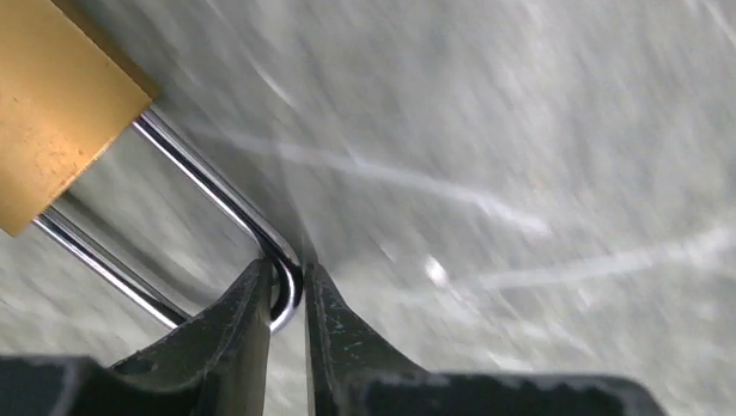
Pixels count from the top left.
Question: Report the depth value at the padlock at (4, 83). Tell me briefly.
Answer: I'd say 100 mm.

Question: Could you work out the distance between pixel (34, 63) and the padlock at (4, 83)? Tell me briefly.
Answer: Roughly 8 mm.

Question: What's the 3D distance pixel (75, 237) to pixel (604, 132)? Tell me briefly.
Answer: roughly 146 mm

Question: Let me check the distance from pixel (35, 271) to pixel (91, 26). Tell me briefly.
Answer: About 80 mm, straight-line.

